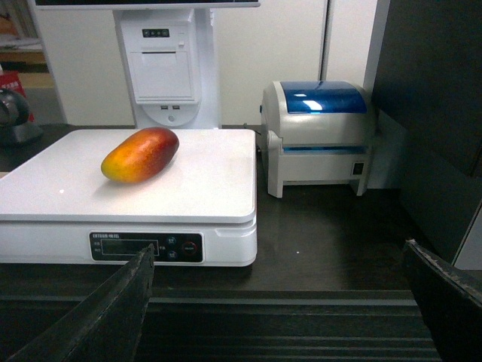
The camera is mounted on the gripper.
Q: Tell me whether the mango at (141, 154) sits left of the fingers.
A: Yes
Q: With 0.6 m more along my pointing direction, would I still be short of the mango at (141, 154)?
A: No
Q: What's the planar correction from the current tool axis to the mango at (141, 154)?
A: Left by 0.146 m / down by 0.086 m
